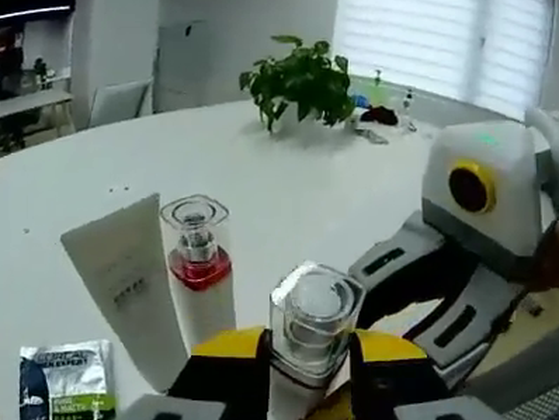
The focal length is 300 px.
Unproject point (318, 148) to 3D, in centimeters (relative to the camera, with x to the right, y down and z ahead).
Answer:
(11.6, -18.7, 88.1)

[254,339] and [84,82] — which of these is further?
[84,82]

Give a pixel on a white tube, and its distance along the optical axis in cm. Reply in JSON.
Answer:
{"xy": [128, 297], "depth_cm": 14.9}

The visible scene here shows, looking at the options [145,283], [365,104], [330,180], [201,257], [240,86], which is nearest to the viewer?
[145,283]

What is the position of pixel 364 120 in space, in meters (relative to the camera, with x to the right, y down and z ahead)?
(0.407, -0.436, 1.351)

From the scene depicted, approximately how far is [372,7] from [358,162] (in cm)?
187.5

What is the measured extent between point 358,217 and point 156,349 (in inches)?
17.00

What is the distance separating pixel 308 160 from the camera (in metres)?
0.775

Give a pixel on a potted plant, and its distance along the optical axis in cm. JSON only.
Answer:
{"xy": [304, 79], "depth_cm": 81.8}

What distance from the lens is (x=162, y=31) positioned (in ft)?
10.003

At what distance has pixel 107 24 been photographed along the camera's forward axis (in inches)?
77.98

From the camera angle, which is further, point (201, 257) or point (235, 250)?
point (235, 250)

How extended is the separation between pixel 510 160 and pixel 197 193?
530 millimetres

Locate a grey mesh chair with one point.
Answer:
(556,409)

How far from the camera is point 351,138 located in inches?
40.33

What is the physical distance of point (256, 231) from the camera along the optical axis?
18.46 inches

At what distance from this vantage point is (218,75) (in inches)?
112.49

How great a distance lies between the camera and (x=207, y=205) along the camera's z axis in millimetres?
195

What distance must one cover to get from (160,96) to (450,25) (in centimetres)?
333.7

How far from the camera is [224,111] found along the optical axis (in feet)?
4.099

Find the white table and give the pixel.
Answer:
(9, 212)

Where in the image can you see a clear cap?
(311,332)

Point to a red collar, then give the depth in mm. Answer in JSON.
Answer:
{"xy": [198, 268], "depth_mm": 190}
